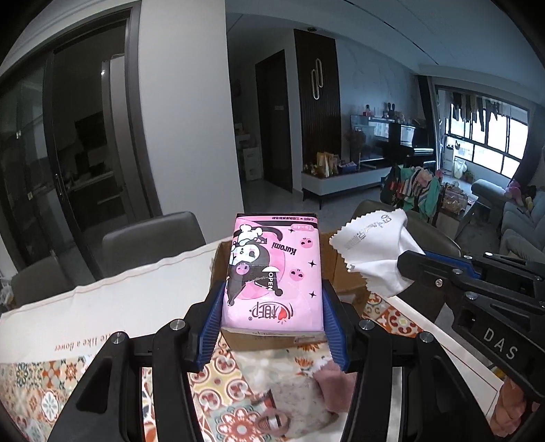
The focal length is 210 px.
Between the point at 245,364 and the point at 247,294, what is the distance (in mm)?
293

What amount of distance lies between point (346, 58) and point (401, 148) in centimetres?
174.6

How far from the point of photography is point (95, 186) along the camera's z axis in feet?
7.59

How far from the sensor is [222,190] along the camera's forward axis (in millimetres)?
1439

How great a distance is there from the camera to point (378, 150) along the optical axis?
301.3cm

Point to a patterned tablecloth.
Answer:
[49, 392]

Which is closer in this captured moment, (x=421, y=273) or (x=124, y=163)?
(x=421, y=273)

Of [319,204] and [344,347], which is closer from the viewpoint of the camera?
[344,347]

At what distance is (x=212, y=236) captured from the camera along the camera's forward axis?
153.7cm

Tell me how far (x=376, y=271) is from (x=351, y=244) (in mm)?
28

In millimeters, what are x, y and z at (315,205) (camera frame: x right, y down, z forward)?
(529, -191, 2582)

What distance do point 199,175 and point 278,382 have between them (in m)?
1.29

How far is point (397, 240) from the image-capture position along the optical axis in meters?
0.13

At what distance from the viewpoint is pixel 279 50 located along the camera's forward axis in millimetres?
2149

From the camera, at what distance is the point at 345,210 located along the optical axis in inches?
95.07

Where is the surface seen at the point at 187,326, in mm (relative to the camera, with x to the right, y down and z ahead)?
(-33, 40, 69)

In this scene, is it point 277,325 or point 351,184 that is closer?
point 277,325

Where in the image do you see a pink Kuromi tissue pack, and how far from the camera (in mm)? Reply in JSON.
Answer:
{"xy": [274, 272], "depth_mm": 104}

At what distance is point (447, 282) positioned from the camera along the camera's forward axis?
8.7 centimetres
